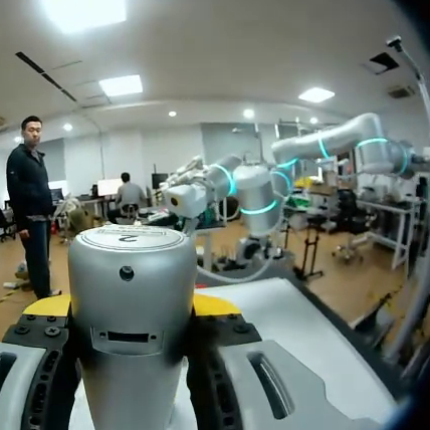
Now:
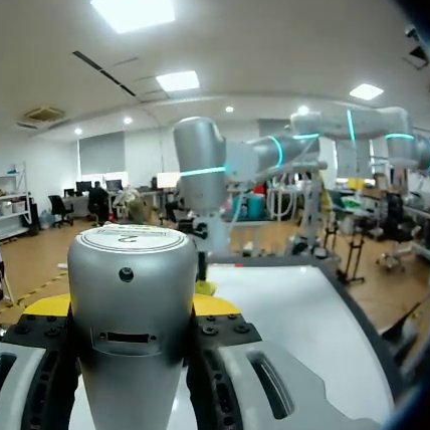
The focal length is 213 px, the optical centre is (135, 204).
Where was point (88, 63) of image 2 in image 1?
[31, 66]
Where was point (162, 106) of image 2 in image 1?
[103, 112]
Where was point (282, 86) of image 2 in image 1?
[229, 91]
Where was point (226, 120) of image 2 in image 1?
[169, 124]
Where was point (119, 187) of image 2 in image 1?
[59, 196]
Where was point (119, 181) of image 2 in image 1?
[59, 190]
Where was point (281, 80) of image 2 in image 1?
[228, 85]
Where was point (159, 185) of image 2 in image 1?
[100, 193]
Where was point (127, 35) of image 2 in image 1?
[73, 36]
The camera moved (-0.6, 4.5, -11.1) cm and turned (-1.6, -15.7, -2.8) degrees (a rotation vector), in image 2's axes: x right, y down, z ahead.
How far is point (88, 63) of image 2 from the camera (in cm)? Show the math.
Match in image 1: (31, 66)
Lens distortion: too large to triangulate
Depth ~ 220.1 cm
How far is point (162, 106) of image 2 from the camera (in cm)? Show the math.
Match in image 1: (103, 112)
Lens distortion: too large to triangulate
Depth ~ 392.6 cm
